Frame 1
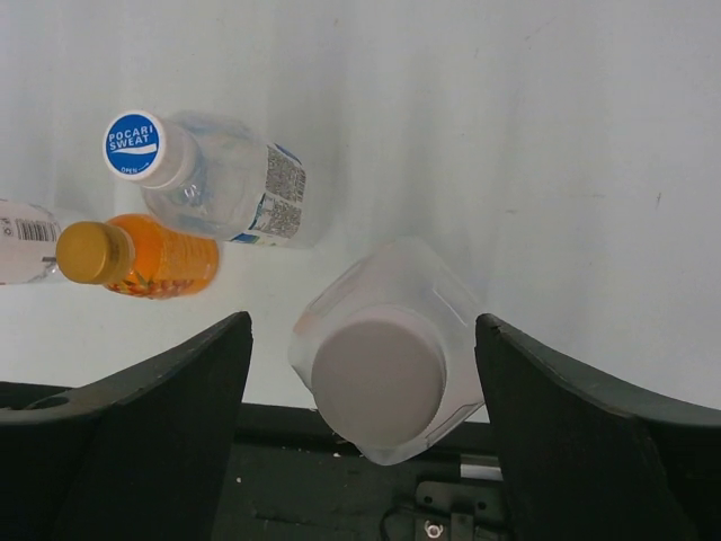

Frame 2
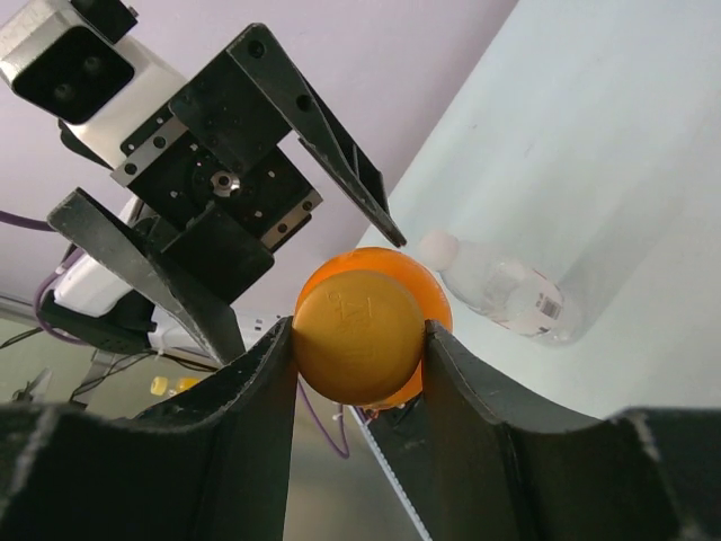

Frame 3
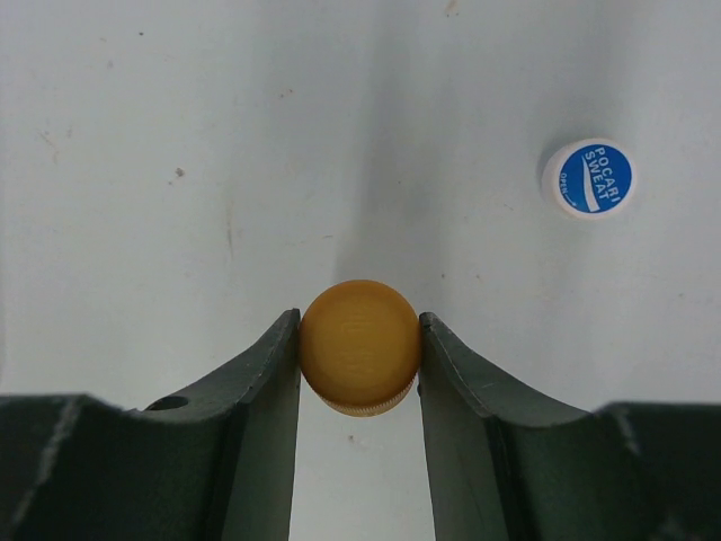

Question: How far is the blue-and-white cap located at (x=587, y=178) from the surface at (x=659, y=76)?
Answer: Taking depth into account, the blue-and-white cap located at (x=587, y=178) and the surface at (x=659, y=76) are 4.9cm apart.

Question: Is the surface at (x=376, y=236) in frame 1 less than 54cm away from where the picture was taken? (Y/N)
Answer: Y.

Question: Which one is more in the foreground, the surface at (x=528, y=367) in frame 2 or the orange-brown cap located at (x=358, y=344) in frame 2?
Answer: Depth-wise, of the surface at (x=528, y=367) in frame 2 and the orange-brown cap located at (x=358, y=344) in frame 2, the nearer is the orange-brown cap located at (x=358, y=344) in frame 2.

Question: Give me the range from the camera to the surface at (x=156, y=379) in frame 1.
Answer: Along the camera's viewing axis, the surface at (x=156, y=379) in frame 1 is 8.9cm out.

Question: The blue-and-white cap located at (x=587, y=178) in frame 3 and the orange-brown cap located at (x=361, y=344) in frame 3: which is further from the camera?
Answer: As for the blue-and-white cap located at (x=587, y=178) in frame 3 and the orange-brown cap located at (x=361, y=344) in frame 3, the farther away is the blue-and-white cap.

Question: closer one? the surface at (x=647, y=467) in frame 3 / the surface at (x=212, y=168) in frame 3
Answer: Comparing the surface at (x=647, y=467) in frame 3 with the surface at (x=212, y=168) in frame 3, the nearer to the camera is the surface at (x=647, y=467) in frame 3.

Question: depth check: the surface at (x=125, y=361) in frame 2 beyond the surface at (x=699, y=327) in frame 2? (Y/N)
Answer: Y.

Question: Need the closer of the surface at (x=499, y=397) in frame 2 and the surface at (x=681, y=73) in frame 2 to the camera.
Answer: From the camera's viewpoint, the closer of the surface at (x=499, y=397) in frame 2 and the surface at (x=681, y=73) in frame 2 is the surface at (x=499, y=397) in frame 2.

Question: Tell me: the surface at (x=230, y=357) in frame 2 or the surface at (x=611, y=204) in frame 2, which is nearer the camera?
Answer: In the depth comparison of the surface at (x=230, y=357) in frame 2 and the surface at (x=611, y=204) in frame 2, the closer one is the surface at (x=230, y=357) in frame 2.

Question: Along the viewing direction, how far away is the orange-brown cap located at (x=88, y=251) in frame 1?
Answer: The camera depth at the orange-brown cap located at (x=88, y=251) in frame 1 is 27.2cm.

